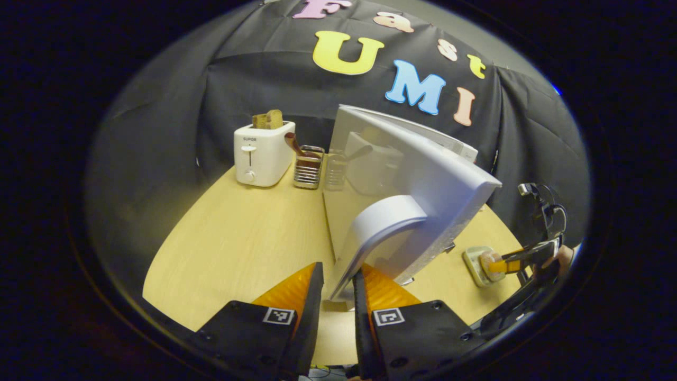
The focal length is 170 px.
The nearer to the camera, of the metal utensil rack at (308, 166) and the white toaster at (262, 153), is the white toaster.
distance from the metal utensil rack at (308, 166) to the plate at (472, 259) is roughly fifty-four centimetres
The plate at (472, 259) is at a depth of thirty-two centimetres.
